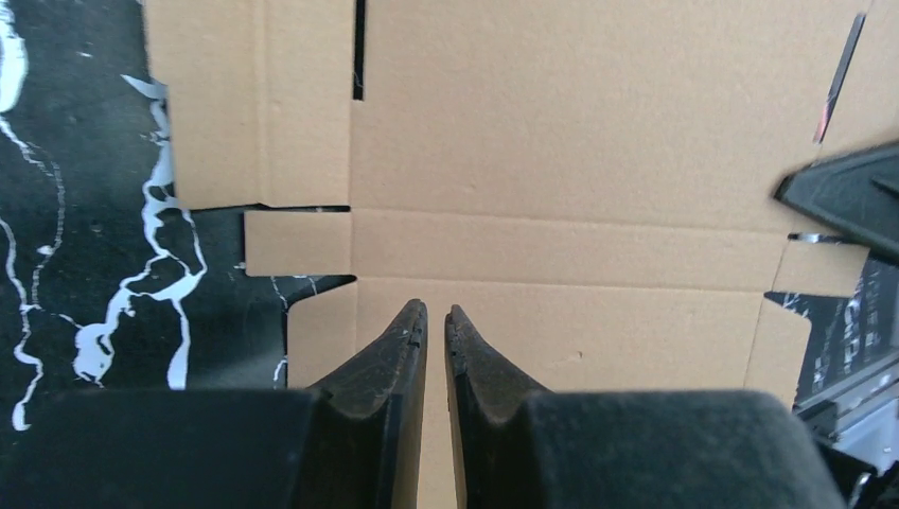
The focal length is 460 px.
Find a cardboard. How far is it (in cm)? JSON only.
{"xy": [557, 159], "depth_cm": 18.5}
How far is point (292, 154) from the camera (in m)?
0.177
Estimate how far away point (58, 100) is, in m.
0.147
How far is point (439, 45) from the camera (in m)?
0.171
